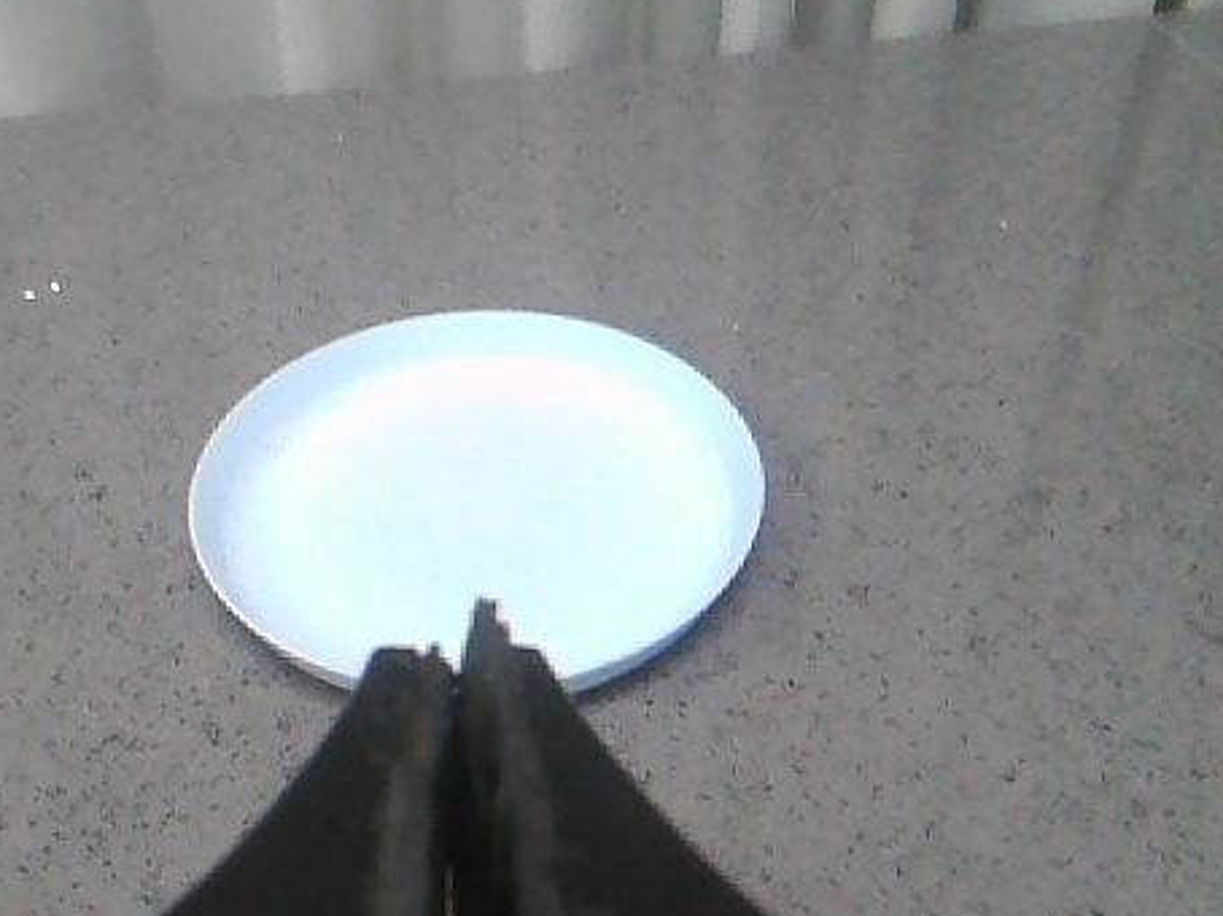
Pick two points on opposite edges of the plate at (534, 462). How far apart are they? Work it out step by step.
Real size ≈ 18.2 cm
Edges: (189, 496), (763, 503)
Size in pixels = sqrt((763 - 189)^2 + (503 - 496)^2) = 574 px
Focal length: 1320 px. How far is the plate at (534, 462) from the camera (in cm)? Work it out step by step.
Distance = focal length * real size / size in pixels = 1320 * 18.2 / 574 = 41.9 cm
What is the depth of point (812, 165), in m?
0.609
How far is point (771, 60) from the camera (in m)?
0.703
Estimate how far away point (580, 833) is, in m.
0.085
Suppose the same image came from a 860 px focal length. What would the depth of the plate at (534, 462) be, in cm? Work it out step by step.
Distance = focal length * real size / size in pixels = 860 * 18.2 / 574 = 27.3 cm
